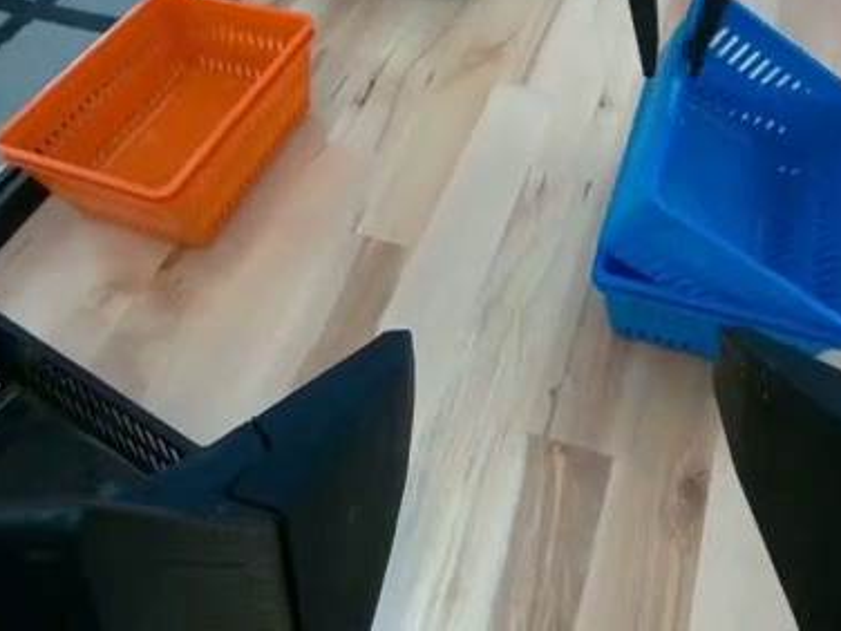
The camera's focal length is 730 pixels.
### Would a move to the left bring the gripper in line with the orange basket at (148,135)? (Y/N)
Y

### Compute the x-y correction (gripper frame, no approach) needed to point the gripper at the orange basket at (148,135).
0.231 m left, then 0.040 m down

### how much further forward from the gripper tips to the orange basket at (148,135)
Approx. 0.352 m

